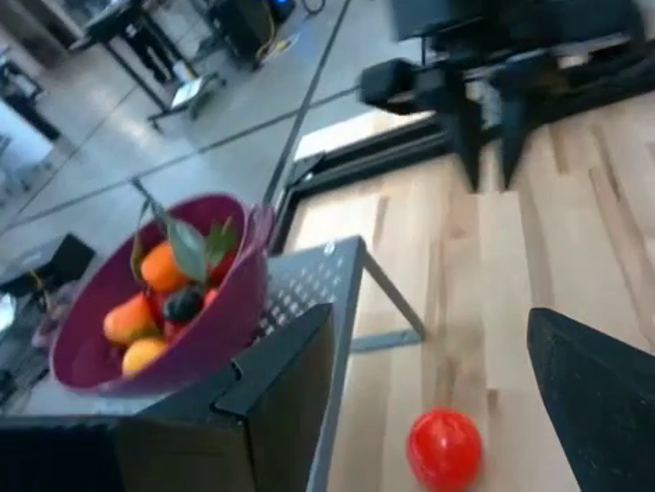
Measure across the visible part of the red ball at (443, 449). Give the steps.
True size ~ 5.3 cm
Edges: (407, 449), (482, 449)
Size in pixels = 482 - 407 = 75 px
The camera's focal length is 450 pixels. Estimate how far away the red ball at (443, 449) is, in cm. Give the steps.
Distance = focal length * true size / size in pixels = 450 * 5.3 / 75 = 31.8 cm
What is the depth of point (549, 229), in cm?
43.5
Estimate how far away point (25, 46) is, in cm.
458.5
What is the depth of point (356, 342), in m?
0.451
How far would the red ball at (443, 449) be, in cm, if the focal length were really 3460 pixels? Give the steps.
Distance = focal length * true size / size in pixels = 3460 * 5.3 / 75 = 244.5 cm
